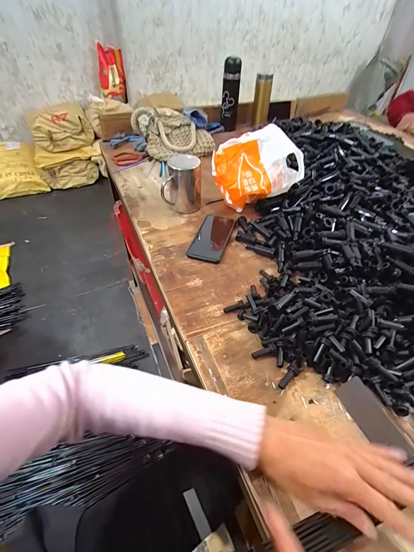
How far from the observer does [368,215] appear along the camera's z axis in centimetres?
61.0

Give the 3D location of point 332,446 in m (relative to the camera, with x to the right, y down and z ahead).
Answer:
(0.131, 0.178, 0.292)

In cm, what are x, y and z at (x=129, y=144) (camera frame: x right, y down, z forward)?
(-26.6, -45.1, 96.5)

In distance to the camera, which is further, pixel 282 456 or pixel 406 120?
pixel 406 120

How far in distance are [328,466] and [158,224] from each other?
555 millimetres

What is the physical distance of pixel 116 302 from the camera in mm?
1411

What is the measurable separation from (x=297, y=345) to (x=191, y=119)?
82.5 centimetres

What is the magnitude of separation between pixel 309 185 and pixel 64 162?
74.79 inches

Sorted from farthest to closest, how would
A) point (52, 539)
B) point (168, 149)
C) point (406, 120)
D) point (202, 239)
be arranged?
point (406, 120), point (168, 149), point (202, 239), point (52, 539)

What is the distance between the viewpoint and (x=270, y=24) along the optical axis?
2031mm

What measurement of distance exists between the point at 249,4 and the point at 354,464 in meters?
2.742

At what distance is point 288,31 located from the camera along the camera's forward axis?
2138mm

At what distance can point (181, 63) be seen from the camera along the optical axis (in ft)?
6.706

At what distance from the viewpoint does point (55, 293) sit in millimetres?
1443

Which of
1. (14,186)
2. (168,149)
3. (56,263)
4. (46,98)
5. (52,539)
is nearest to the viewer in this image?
(52,539)

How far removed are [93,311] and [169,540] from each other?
1.130 meters

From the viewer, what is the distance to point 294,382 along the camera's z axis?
411mm

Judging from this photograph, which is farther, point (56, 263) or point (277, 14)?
point (277, 14)

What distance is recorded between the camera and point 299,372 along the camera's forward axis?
42.1 centimetres

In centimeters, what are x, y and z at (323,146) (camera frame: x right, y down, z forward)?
(34.7, -38.7, 83.6)

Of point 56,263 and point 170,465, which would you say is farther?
point 56,263

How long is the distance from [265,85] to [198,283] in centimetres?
88.3

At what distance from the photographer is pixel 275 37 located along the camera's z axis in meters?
2.134
